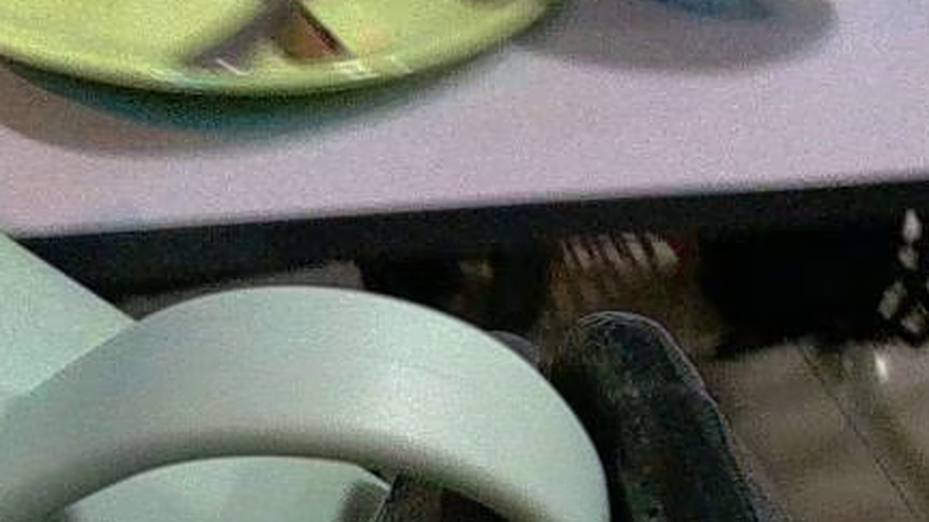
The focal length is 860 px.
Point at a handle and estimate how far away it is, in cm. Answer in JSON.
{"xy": [304, 409], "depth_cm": 5.9}
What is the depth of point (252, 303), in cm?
6.7
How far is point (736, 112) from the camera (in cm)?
27.1
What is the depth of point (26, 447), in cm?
6.9
